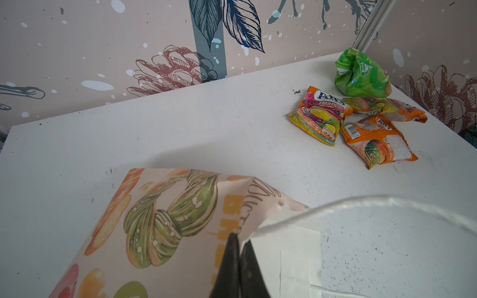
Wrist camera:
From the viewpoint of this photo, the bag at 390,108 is 0.398 m away.
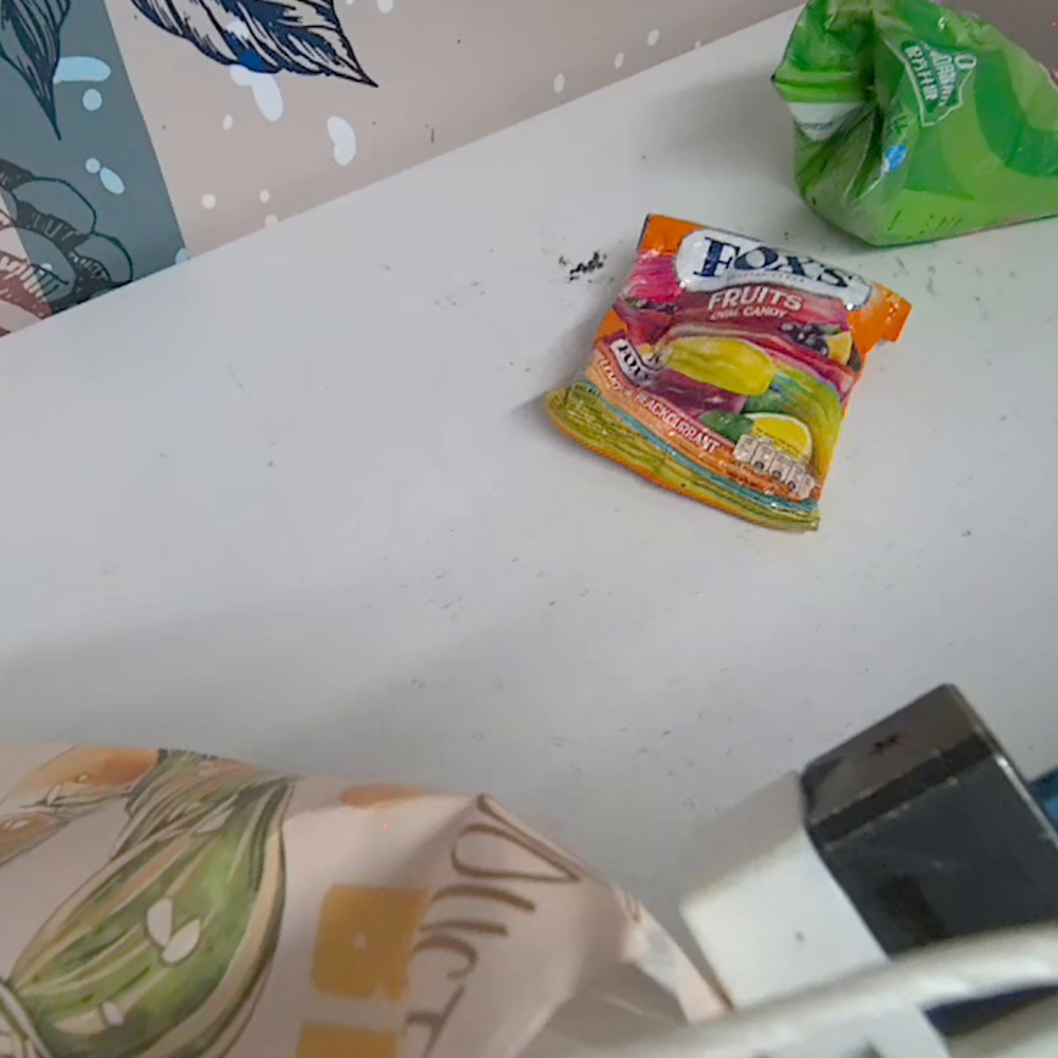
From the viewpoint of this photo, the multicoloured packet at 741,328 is 0.453 m away.
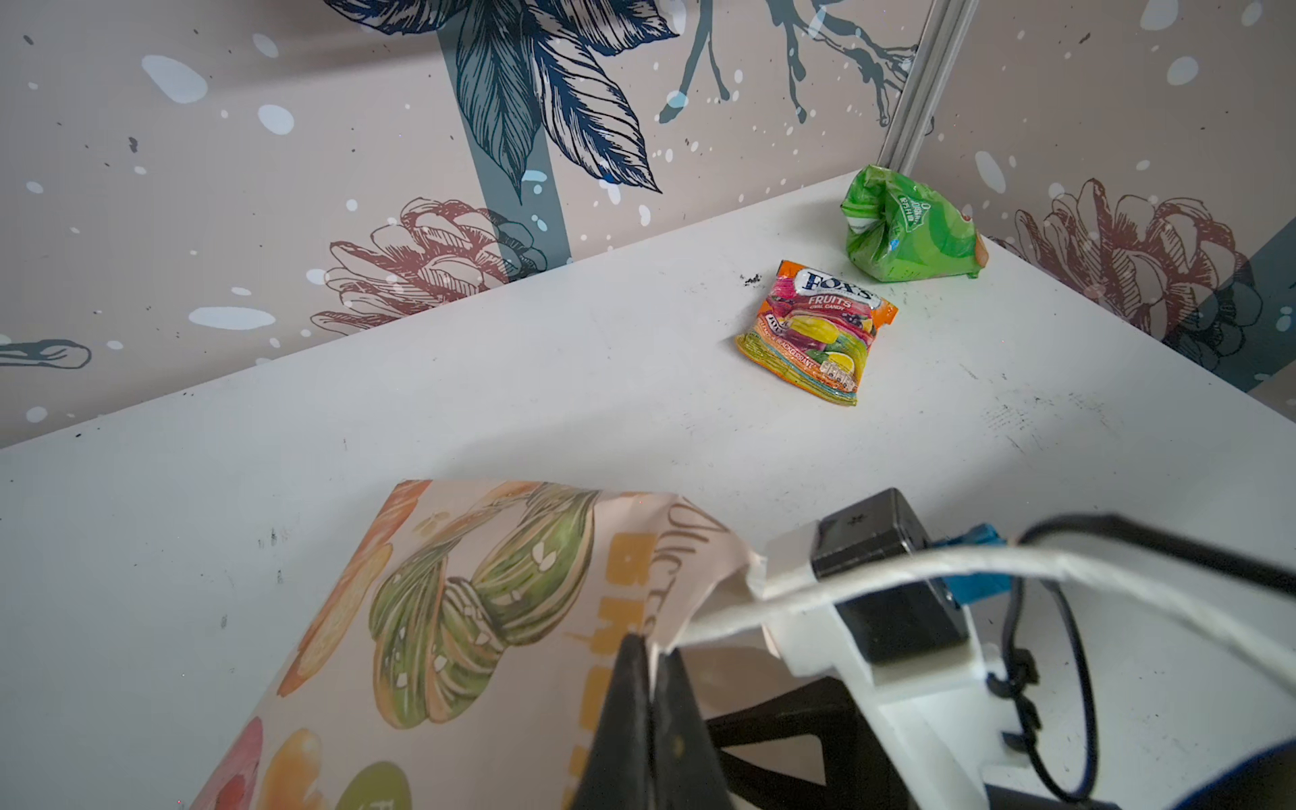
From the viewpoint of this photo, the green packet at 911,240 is 0.506 m away.
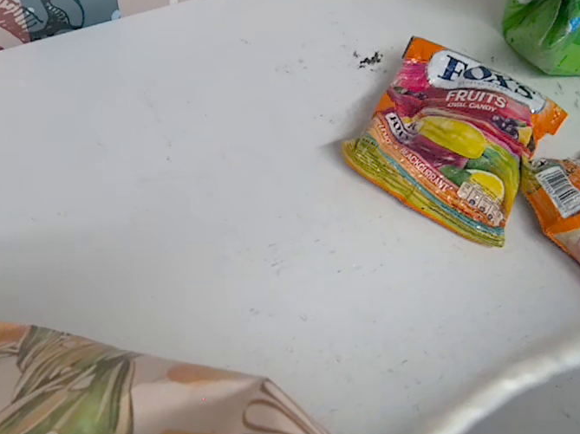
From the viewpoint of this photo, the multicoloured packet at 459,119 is 0.438 m away.
